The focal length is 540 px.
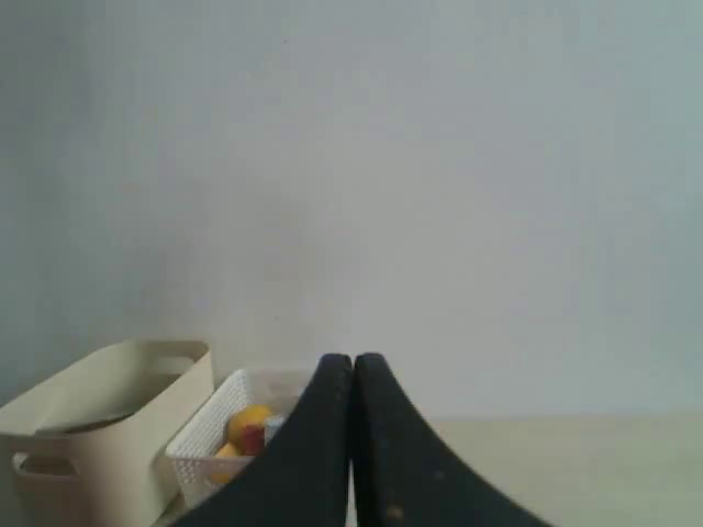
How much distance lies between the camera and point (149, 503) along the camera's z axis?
596mm

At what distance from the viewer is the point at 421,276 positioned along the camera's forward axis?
712mm

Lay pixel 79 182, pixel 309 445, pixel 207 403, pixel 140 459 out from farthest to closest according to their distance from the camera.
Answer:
1. pixel 79 182
2. pixel 207 403
3. pixel 140 459
4. pixel 309 445

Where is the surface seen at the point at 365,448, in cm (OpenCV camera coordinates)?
(0.3, 3.3, 8.8)

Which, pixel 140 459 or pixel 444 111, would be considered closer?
pixel 140 459

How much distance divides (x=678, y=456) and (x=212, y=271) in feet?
2.025

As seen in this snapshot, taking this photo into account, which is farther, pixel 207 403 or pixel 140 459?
pixel 207 403

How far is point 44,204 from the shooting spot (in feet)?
2.500

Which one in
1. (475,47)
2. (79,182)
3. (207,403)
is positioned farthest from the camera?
(79,182)

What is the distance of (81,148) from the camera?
73.3 centimetres

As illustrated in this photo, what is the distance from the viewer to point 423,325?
2.392 feet

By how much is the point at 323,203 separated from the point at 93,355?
376 millimetres

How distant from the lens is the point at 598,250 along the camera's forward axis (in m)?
0.672

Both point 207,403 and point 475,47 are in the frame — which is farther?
point 207,403

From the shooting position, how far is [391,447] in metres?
0.079

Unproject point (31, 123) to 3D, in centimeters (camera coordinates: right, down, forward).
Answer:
(-42.7, -15.9, 73.4)

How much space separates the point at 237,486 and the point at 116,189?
2.440ft

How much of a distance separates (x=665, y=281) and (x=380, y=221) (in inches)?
14.00

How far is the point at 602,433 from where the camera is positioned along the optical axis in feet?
2.256

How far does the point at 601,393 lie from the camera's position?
0.719 metres

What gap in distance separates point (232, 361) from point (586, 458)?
1.564 ft

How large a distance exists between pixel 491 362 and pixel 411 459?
0.691 meters

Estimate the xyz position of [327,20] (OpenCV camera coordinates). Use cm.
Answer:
(-2.6, -26.4, 64.8)
